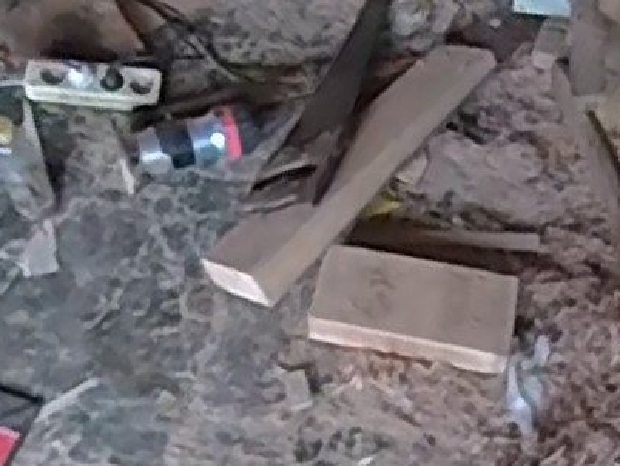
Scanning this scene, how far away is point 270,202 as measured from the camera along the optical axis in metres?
1.509

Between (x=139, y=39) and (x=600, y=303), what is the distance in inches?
32.55

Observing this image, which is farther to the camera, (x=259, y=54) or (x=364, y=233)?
(x=259, y=54)

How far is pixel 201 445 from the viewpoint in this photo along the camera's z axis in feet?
4.569

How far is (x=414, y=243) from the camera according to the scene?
5.105 ft

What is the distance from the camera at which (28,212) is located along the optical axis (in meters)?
1.570

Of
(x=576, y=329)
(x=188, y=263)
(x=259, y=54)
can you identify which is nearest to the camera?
(x=576, y=329)

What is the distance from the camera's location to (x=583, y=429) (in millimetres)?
1308

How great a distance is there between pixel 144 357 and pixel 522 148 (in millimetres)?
628

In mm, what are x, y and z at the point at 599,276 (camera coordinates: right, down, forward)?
(389, 59, 1452)

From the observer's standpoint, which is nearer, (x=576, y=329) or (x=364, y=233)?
(x=576, y=329)

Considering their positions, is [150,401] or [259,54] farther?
[259,54]

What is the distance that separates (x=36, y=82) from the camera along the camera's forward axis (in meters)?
1.672

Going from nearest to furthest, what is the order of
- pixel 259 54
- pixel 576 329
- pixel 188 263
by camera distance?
pixel 576 329 < pixel 188 263 < pixel 259 54

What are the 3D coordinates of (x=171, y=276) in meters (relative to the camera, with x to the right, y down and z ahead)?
(-0.191, 0.061, 1.529)

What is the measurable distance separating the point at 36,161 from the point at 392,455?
623 mm

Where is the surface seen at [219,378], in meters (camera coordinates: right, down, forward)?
(-0.117, 0.190, 1.441)

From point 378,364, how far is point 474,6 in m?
0.650

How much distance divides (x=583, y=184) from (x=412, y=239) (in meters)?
0.262

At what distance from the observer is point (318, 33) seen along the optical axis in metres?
1.788

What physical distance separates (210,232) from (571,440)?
58.8cm

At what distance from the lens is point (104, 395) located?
4.710 feet

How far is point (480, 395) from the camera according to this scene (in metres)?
1.411
